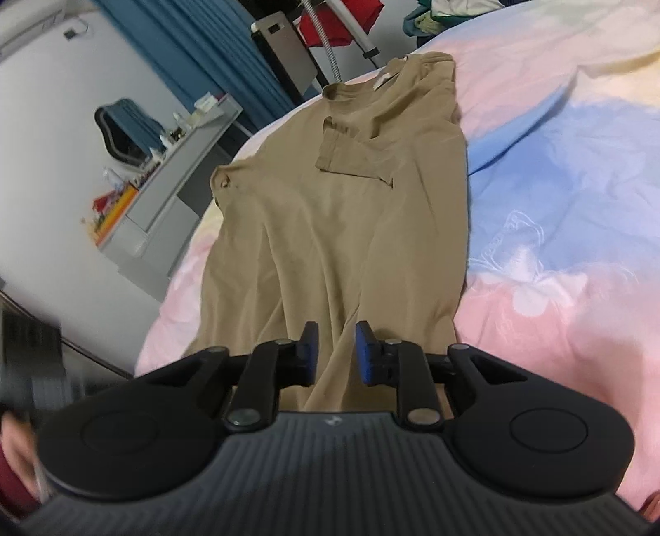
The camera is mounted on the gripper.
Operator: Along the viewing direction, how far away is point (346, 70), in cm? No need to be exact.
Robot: 150 centimetres
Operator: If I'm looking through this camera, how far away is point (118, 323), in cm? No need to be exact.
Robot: 123 centimetres
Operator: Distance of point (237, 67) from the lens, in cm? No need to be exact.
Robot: 170 centimetres
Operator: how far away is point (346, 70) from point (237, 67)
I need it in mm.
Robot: 782 millimetres
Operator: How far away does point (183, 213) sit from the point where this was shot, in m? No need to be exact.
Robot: 1.28 metres
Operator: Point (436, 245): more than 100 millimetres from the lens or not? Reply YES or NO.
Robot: YES
